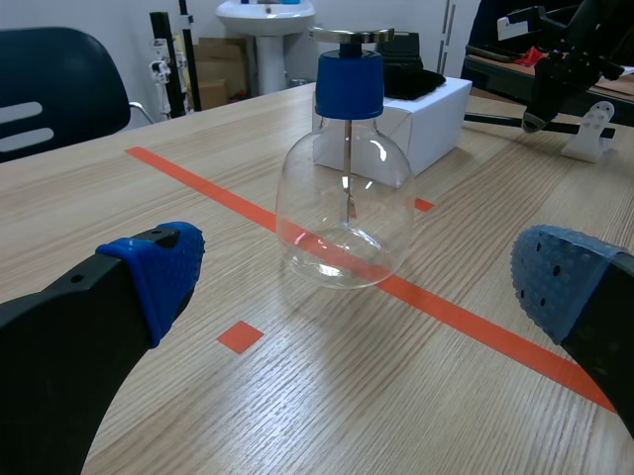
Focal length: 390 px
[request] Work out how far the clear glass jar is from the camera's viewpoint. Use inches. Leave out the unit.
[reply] 8.6
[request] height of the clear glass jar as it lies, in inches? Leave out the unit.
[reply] 4.1
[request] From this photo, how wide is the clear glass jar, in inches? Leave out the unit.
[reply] 3.3
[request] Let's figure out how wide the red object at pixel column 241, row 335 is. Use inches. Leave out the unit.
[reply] 0.7
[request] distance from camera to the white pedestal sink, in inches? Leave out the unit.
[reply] 81.7
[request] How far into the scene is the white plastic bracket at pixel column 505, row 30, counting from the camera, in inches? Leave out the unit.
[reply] 17.6
